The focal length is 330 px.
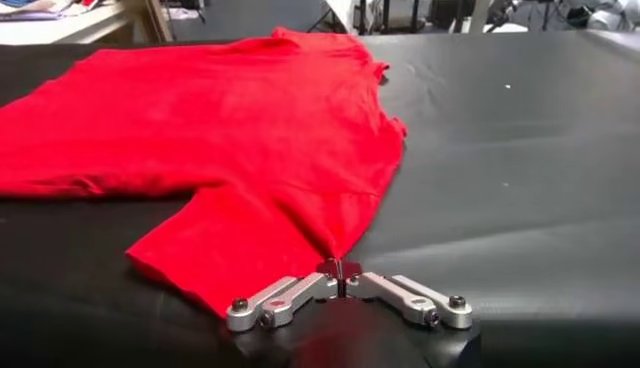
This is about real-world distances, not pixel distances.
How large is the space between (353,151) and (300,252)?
0.108 meters

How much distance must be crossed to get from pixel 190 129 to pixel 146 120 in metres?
0.055

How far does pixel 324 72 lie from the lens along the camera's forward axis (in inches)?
16.19

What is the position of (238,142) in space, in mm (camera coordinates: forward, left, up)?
(304, 77, 44)

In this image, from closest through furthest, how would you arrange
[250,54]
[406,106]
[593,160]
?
1. [593,160]
2. [406,106]
3. [250,54]

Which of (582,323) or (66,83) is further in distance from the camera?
(66,83)

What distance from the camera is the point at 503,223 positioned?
0.243 meters

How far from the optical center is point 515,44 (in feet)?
1.576

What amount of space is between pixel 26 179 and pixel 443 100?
1.339 feet

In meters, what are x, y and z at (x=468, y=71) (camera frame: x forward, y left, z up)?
(0.422, -0.189, 0.153)

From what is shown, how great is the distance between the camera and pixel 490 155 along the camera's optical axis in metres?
0.300

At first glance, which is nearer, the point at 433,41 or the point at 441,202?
the point at 441,202

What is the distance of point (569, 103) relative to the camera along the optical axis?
14.23 inches

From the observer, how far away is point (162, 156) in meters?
0.291

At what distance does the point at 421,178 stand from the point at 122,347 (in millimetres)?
255

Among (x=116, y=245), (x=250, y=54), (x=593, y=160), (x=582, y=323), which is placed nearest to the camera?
(x=582, y=323)

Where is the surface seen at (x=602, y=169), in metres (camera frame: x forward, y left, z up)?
(0.282, -0.243, 0.018)

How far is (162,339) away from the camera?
22.0 cm

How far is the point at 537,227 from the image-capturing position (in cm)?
23.9

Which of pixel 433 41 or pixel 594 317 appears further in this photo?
pixel 433 41

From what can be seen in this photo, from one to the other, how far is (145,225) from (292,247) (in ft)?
0.375

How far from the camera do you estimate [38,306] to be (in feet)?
0.666

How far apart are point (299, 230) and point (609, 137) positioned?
0.314 meters
